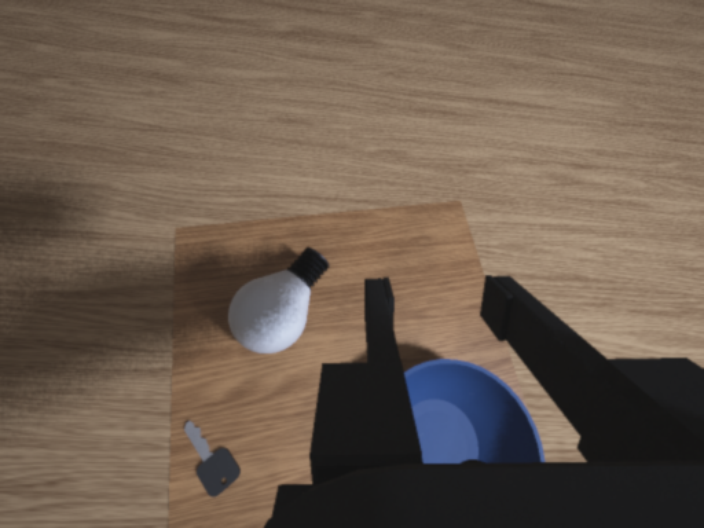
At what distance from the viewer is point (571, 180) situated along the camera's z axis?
35.0 centimetres

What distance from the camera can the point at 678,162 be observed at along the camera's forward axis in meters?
0.376

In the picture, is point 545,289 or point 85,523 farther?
point 545,289

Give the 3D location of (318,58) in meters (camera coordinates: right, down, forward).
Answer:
(-0.040, -0.245, 0.377)

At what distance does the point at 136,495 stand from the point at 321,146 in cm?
32.5

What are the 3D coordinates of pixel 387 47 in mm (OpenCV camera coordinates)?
(44, -271, 396)

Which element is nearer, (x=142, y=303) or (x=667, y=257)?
(x=142, y=303)

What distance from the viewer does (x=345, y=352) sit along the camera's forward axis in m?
0.261

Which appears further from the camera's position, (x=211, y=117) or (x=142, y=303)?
(x=211, y=117)

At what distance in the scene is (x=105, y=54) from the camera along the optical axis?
0.347 meters

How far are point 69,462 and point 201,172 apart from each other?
0.248 metres

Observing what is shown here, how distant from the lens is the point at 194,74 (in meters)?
0.349

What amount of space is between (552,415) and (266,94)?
417 mm

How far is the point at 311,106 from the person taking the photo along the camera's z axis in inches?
13.78

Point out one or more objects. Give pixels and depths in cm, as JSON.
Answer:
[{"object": "key", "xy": [212, 464], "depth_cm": 22.2}, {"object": "bulb", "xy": [275, 305], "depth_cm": 21.3}]

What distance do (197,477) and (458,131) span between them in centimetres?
40.2

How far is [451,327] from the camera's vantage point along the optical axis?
27.7cm

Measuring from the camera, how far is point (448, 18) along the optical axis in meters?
0.428
